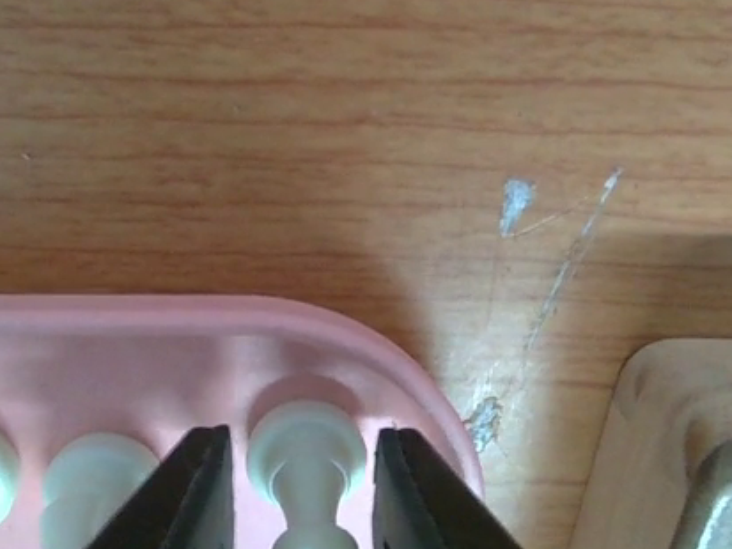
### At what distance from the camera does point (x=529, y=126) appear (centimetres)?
9.2cm.

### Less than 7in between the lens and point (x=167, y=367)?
Yes.

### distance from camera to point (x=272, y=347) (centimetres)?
9.7cm.

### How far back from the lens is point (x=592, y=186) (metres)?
0.097m.

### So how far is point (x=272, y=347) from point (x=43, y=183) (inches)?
1.5in.

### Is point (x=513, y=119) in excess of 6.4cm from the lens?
Yes.

